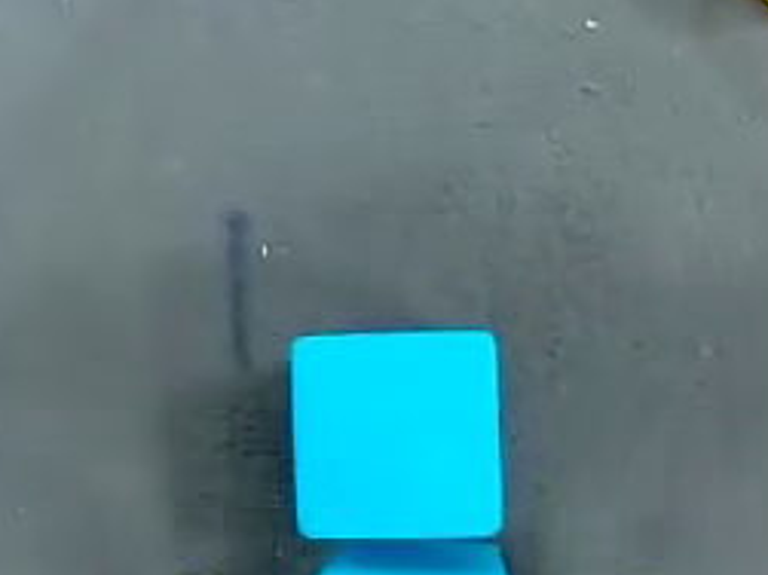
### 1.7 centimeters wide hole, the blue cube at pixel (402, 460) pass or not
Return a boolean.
False

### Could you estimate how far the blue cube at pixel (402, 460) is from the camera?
9.1 centimeters.

